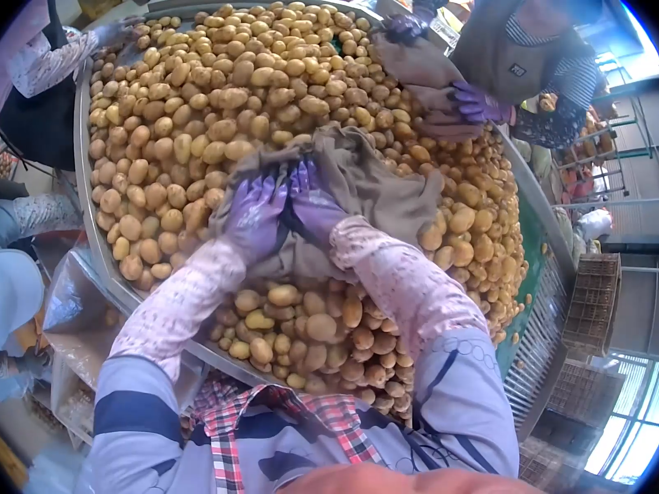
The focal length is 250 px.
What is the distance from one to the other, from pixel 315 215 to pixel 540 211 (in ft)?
3.168

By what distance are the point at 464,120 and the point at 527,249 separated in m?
0.653

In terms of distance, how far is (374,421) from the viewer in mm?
212

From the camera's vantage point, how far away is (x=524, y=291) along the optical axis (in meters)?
0.781

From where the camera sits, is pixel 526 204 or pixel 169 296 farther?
pixel 526 204

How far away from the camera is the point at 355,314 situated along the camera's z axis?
42.4cm

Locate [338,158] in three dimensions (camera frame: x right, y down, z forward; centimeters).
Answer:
(1.5, -15.2, 41.6)

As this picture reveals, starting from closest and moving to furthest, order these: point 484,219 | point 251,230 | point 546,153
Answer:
point 251,230 → point 484,219 → point 546,153

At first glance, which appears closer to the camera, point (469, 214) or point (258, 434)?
point (258, 434)

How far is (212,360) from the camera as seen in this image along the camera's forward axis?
14.78 inches

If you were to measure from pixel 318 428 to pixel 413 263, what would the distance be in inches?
8.87

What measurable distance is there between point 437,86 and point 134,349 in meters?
0.756

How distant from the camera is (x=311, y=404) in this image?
0.876ft

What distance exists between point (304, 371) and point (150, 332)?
29.6cm

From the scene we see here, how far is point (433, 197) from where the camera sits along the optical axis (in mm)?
407

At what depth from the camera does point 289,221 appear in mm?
419

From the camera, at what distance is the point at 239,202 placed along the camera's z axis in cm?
37.9

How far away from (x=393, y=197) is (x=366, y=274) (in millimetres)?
145

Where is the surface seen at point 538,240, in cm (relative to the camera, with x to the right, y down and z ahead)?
(85.0, -3.0, 76.7)

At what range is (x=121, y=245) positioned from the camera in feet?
1.126

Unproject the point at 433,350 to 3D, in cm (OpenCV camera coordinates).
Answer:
(10.7, 10.6, 22.9)

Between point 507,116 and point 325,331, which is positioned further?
point 507,116

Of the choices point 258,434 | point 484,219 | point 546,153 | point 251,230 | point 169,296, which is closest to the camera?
point 258,434
